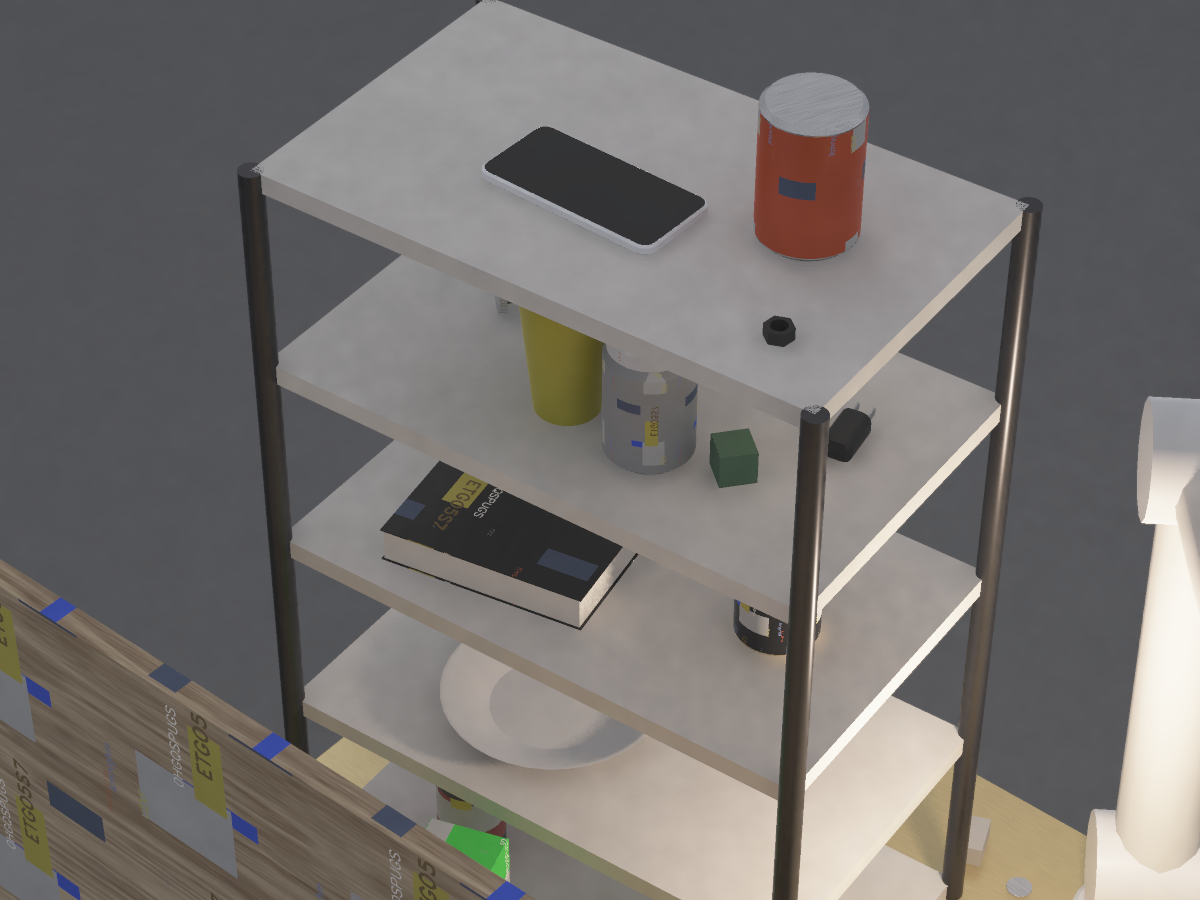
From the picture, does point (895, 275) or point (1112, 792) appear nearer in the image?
point (895, 275)

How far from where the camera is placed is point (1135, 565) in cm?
409.9

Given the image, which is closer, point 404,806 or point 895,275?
point 895,275

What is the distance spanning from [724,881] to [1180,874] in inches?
14.94

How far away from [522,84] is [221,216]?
2.424m

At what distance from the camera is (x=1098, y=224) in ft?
15.343

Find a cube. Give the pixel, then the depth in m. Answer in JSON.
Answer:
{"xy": [734, 458], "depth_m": 2.217}

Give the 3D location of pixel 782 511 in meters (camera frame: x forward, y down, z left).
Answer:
(2.214, 0.043, -0.129)

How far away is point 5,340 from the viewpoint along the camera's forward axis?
445.1 cm

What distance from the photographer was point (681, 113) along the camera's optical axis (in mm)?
2285

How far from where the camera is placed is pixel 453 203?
2.198 metres

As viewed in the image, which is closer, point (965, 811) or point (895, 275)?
point (895, 275)

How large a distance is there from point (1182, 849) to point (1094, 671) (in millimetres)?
1460

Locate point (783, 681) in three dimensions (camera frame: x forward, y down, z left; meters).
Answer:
(2.332, 0.172, -0.136)

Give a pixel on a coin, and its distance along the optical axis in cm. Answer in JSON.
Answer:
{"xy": [1019, 887], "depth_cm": 266.1}

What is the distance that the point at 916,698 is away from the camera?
153.90 inches

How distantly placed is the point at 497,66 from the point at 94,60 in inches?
109.85

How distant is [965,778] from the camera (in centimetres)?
255.7

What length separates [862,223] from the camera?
2.182m
